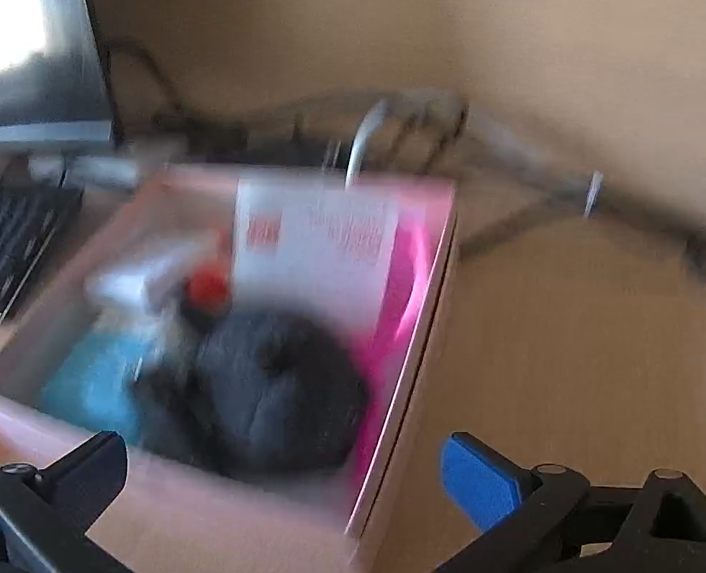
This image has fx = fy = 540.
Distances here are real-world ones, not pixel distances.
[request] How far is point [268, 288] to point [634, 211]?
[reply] roughly 253 mm
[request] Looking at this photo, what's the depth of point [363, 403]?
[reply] It's about 219 mm away.
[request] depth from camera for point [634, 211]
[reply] 336 mm or so.
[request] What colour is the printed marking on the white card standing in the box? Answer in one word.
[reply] Red
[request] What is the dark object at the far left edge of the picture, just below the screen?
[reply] It looks like a black keyboard.
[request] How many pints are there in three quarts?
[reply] There are six pints in three quarts.
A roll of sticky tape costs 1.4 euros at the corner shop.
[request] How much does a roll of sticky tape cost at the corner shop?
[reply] It costs 1.4 euros.
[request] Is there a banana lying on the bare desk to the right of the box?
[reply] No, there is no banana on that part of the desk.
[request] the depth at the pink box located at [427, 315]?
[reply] Somewhere near 235 mm.
